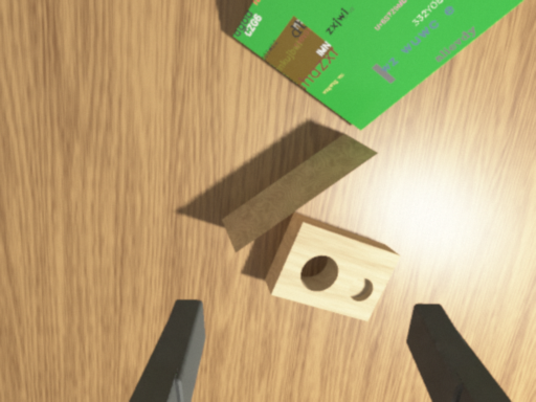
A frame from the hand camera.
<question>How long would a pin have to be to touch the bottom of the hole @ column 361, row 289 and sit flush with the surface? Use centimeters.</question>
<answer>0.8</answer>
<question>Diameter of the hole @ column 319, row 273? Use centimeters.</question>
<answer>3.8</answer>
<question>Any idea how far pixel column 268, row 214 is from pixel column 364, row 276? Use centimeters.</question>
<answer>12.1</answer>
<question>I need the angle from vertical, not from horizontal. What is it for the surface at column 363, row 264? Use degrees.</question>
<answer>90</answer>
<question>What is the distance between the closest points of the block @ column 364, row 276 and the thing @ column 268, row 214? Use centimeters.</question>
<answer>2.4</answer>
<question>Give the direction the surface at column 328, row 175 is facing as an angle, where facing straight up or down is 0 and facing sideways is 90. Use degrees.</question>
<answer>77</answer>
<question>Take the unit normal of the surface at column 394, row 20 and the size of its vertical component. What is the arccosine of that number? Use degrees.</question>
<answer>42</answer>
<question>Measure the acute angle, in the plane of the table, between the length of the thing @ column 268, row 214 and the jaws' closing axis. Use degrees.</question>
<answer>34</answer>
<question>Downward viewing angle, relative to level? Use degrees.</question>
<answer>71</answer>
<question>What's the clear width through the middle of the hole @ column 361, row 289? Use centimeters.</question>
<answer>2.6</answer>
